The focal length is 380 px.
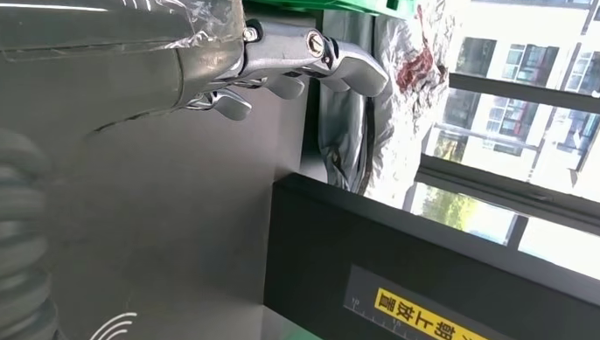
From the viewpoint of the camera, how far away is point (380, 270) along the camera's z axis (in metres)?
0.324

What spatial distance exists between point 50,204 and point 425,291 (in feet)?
0.889

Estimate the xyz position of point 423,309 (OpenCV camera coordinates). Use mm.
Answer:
(102, 116, 310)

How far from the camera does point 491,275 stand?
10.77 inches

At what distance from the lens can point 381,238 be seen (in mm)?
317

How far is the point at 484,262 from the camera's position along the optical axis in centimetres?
27.5

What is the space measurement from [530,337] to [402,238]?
111 millimetres

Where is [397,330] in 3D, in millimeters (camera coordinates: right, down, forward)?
(86, 142, 330)

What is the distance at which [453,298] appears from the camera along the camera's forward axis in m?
0.294

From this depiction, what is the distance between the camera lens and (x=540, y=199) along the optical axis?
2714 mm

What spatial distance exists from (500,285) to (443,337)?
70mm

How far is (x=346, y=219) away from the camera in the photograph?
13.09 inches

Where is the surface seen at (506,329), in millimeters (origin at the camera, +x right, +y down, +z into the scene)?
(153, 118, 277)

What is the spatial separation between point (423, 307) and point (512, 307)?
0.066 m

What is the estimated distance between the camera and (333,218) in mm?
340

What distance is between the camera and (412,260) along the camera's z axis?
0.306 metres
